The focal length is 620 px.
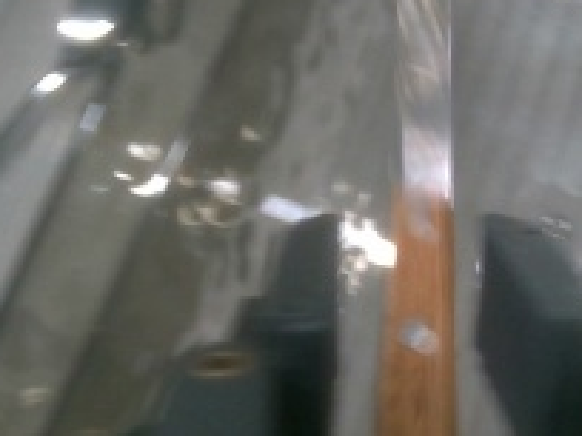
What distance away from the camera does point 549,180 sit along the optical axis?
0.179 metres

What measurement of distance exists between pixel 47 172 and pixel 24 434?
0.313ft

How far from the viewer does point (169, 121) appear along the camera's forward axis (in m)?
0.235

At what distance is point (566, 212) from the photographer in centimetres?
17.5

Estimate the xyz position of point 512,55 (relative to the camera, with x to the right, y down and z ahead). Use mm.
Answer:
(72, -53, 196)

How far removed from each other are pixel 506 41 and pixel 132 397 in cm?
16.8

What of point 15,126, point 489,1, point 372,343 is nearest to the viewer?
point 372,343

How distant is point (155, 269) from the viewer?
217 mm

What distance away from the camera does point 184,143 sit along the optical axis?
0.230 meters

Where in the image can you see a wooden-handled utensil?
(415,349)

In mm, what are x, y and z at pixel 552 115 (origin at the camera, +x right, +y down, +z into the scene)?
(81, -32, 185)

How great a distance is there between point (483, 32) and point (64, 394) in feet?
0.605

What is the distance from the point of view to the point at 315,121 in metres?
0.213

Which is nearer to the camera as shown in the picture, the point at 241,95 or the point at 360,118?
the point at 360,118

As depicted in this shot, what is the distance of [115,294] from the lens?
21.9cm

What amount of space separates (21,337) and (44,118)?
0.087 m

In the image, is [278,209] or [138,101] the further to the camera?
[138,101]

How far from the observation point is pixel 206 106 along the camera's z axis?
9.10 inches
